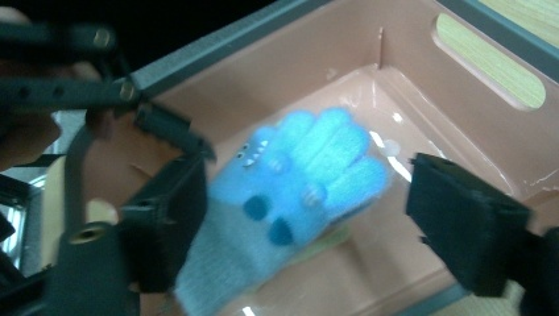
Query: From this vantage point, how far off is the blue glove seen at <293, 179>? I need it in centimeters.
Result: 15.9 cm
